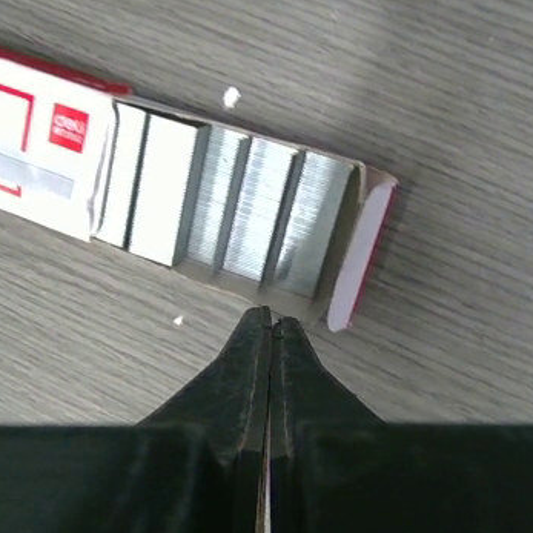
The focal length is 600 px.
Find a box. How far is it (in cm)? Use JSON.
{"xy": [260, 217], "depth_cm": 14.8}
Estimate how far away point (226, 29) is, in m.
0.139
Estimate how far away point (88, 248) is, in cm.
16.7
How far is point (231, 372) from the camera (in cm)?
10.3
